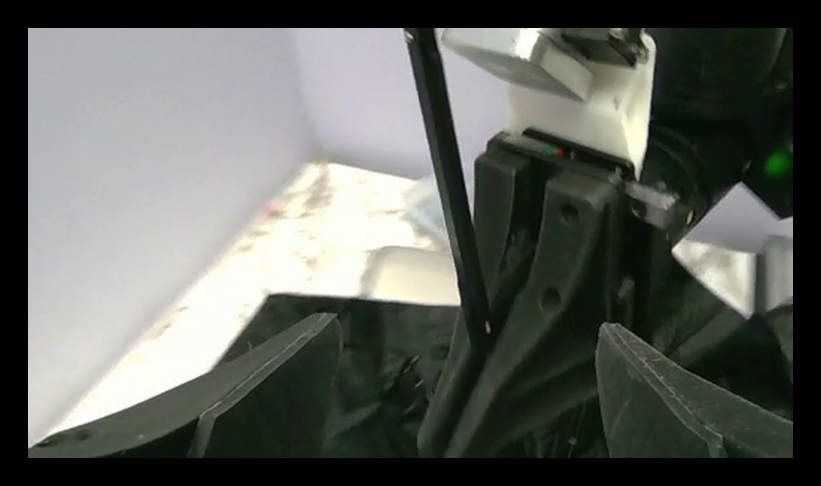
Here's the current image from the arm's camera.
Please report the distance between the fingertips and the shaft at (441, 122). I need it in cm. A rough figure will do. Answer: 6 cm
